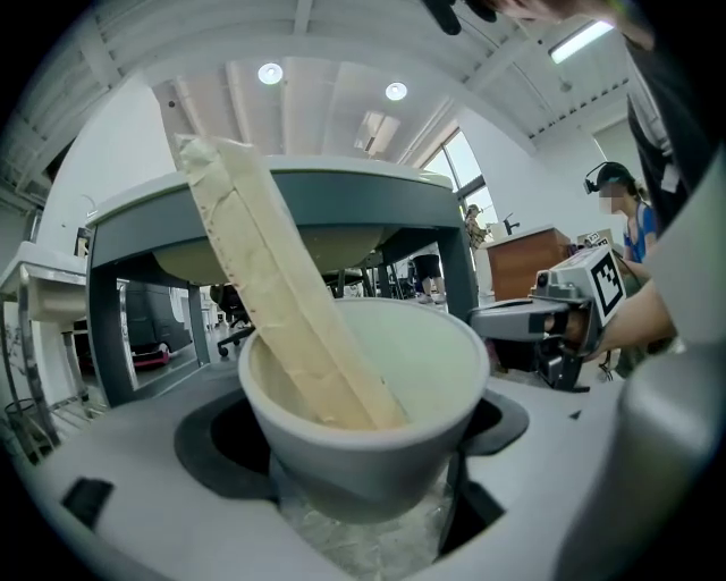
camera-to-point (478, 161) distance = 9 feet
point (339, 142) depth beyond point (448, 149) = 3 feet
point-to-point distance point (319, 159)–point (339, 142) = 22 feet
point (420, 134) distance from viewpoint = 12 feet
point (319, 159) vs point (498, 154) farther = Point (498, 154)
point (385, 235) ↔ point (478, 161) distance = 14 feet
